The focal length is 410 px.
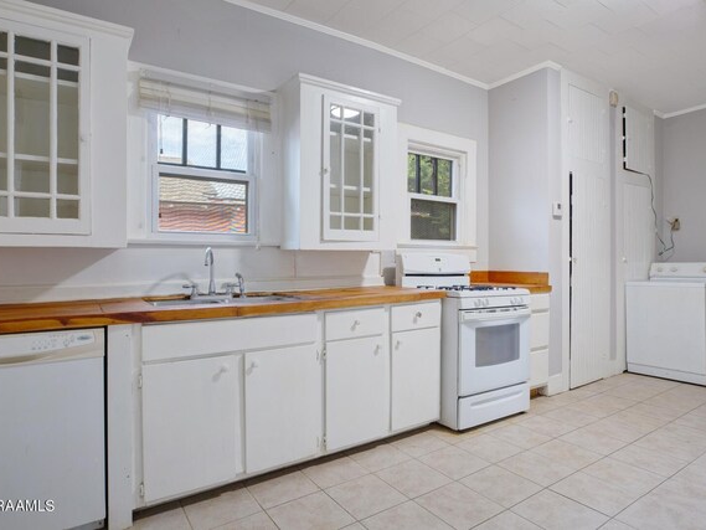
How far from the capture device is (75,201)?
1.81 metres

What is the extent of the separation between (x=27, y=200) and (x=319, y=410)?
166 centimetres

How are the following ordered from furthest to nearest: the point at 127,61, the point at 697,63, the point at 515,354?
1. the point at 697,63
2. the point at 515,354
3. the point at 127,61

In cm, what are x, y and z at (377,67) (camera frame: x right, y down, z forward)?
(19, -151, 317)

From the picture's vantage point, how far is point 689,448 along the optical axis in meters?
2.51

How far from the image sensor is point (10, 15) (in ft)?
5.42

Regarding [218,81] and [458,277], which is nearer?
[218,81]

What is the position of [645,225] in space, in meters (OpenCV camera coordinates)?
(3.09, -0.42, 4.49)

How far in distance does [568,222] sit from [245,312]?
2.92 meters

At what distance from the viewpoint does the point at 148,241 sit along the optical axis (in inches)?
87.6

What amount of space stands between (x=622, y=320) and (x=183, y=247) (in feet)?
13.6

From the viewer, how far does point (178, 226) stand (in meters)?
2.38

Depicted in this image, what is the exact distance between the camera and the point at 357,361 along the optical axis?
2322 mm

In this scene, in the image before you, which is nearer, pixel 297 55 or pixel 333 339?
pixel 333 339

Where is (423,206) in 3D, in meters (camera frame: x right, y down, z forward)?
(0.60, -0.50, 3.58)

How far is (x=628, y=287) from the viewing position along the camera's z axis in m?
4.18

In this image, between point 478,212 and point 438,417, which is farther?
point 478,212

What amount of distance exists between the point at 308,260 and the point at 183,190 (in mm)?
897

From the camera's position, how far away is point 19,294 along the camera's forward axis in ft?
6.24

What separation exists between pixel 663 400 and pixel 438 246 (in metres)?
2.15

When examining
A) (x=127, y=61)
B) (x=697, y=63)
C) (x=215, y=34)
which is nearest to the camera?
(x=127, y=61)

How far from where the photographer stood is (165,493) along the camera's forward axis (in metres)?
1.75

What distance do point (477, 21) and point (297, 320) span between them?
2349mm
